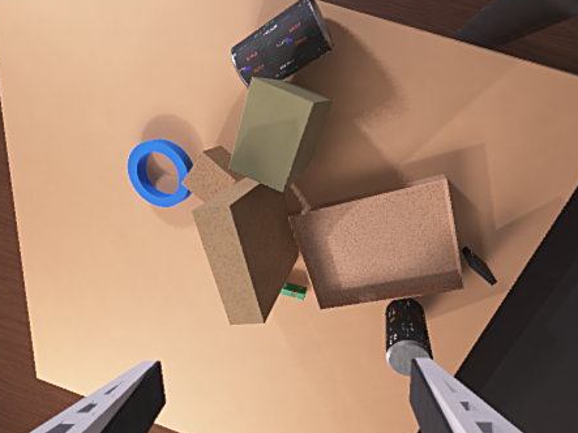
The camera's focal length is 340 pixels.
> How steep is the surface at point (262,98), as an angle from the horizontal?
0°
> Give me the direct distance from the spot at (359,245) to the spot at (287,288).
14.9cm
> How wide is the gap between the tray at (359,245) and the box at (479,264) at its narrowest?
0.7cm
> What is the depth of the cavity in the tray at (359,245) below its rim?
2.7cm
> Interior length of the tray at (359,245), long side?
23.5cm
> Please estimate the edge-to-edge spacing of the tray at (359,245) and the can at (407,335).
1.4cm
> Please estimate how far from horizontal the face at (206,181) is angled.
0°
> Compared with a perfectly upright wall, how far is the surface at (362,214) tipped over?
90°
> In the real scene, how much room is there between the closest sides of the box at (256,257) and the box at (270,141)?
2.3cm
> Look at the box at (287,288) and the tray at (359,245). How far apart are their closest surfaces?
1.7cm
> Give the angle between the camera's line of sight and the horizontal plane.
66°
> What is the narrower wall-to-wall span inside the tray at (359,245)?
17.5cm
